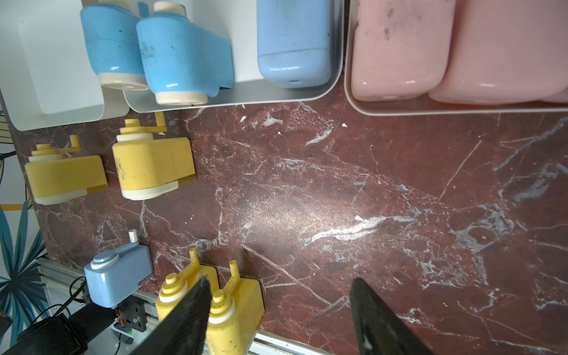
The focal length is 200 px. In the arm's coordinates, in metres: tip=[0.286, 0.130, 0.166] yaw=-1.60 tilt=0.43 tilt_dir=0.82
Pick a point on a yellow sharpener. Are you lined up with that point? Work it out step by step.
Yellow sharpener: pixel (62, 178)
Spot straight below the gripper: (322, 196)
Offset right in the picture ≈ -0.397 m
Offset up in the picture ≈ 0.000 m
Picture right, in the arm's axes = (cos(yaw), sin(yaw)) = (cos(-1.60), sin(-1.60)) = (-0.029, -1.000)
Picture up, in the arm's axes = (-sin(yaw), cos(yaw)) = (1.000, -0.029)
Move = offset right × picture right + offset up × picture up = -0.397 × (-0.029, -1.000) + 0.000 × (1.000, -0.029) = (0.012, 0.397) m
Goal = tip + move = (0.286, 0.130) + (0.012, 0.397) = (0.298, 0.527) m
Length of the move = √(0.012² + 0.397²) = 0.397 m
Lined up (within 0.02 m)? 0.397 ≥ 0.02, so no
